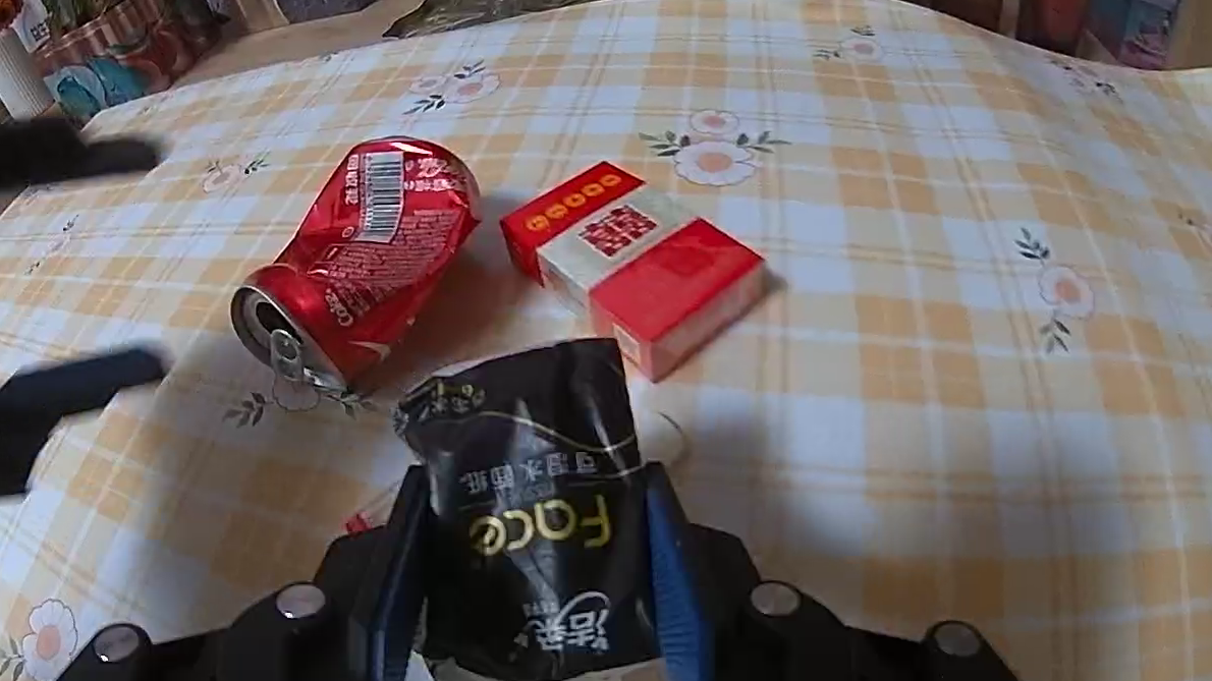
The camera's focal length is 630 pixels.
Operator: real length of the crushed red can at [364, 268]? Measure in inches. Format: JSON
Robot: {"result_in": 4.2}
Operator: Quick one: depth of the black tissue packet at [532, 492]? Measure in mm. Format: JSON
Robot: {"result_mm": 106}
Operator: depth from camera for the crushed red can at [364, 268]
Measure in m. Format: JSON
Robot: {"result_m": 0.207}
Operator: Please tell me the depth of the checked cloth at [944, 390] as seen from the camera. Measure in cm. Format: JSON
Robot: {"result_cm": 18.2}
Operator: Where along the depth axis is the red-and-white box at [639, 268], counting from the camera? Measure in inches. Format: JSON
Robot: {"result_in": 8.4}
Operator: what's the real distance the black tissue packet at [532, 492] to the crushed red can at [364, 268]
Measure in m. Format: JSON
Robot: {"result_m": 0.126}
